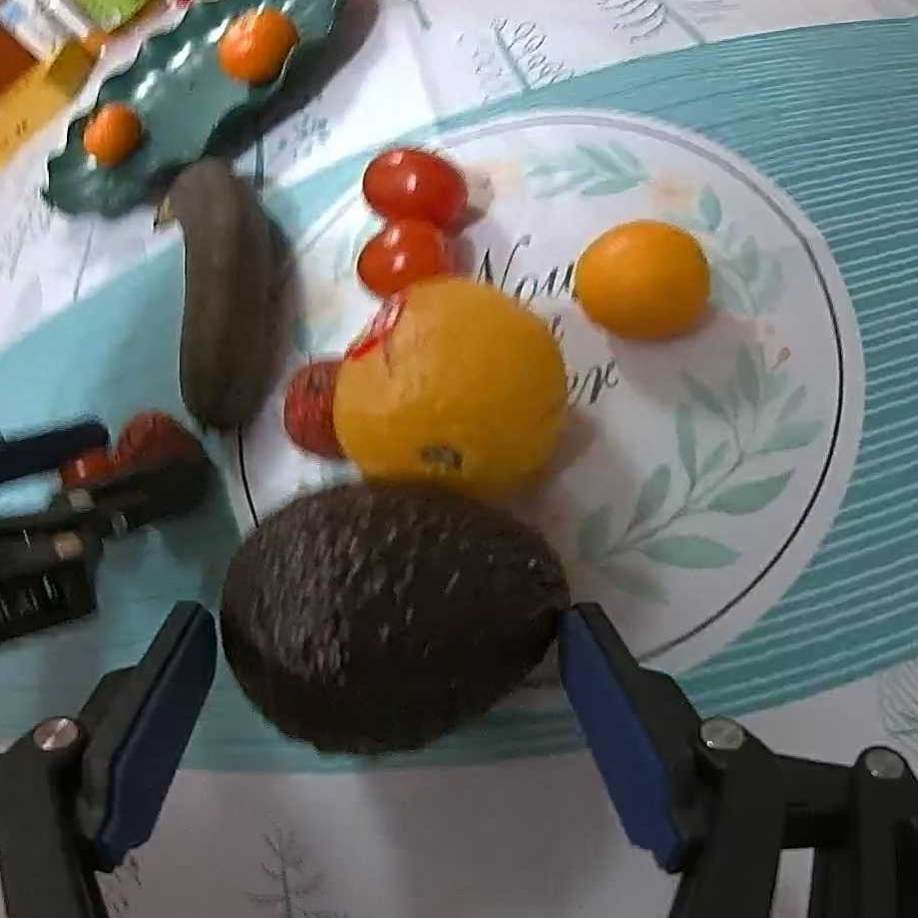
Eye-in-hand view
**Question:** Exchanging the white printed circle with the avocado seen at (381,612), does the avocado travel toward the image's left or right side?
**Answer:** right

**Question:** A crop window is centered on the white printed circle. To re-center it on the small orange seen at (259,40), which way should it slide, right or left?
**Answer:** left

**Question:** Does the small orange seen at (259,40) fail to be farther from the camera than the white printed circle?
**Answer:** no

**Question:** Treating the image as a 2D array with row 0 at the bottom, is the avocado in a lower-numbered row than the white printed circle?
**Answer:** yes

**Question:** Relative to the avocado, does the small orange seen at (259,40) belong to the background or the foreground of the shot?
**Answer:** the background

